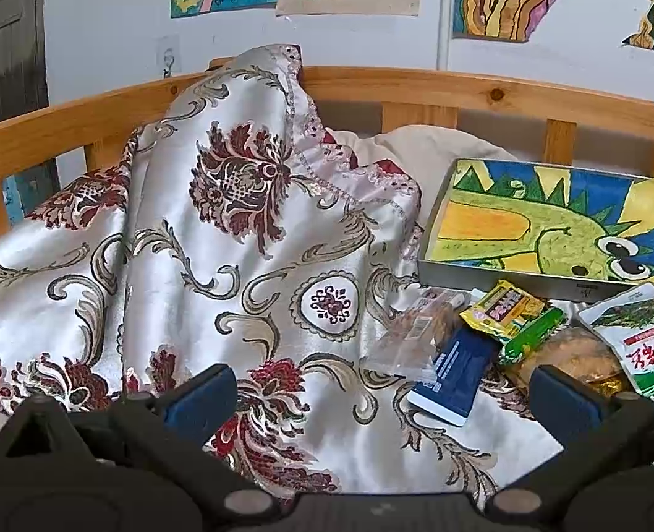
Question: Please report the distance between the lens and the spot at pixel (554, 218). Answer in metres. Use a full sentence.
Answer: The range from the camera to the spot at pixel (554, 218) is 0.556 m.

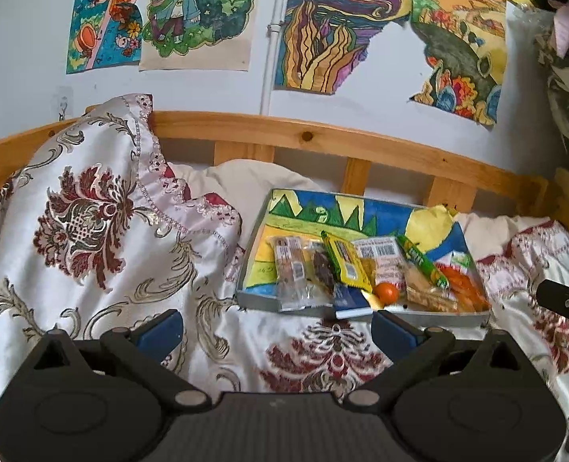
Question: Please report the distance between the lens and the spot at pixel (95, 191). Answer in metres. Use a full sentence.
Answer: The range from the camera to the spot at pixel (95, 191) is 0.322 m.

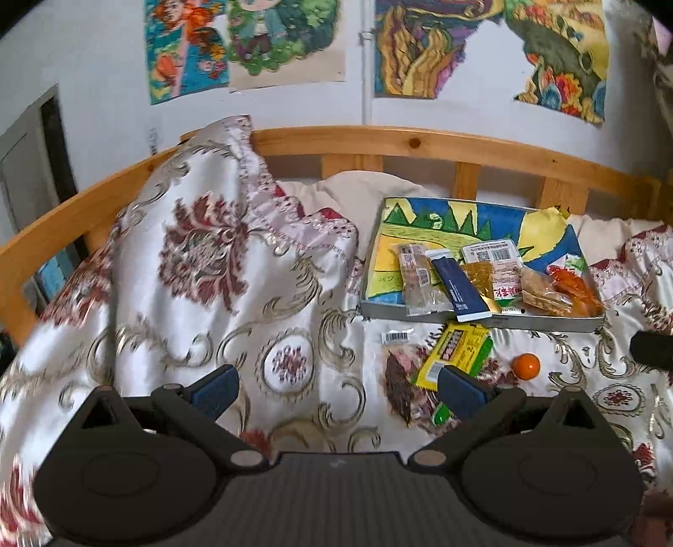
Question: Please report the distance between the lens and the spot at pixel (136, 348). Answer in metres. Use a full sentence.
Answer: The range from the camera to the spot at pixel (136, 348) is 0.227 m.

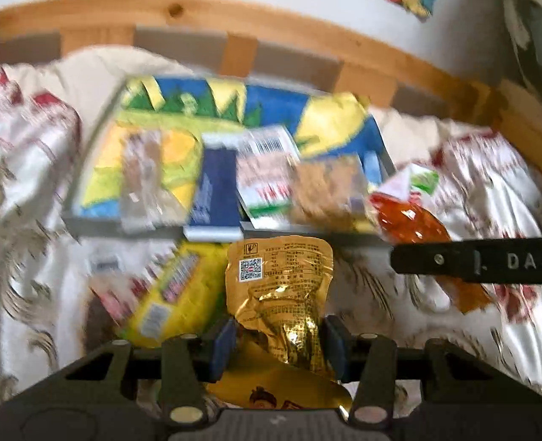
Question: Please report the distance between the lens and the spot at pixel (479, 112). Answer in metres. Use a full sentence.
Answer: The range from the camera to the spot at pixel (479, 112) is 0.534 m.

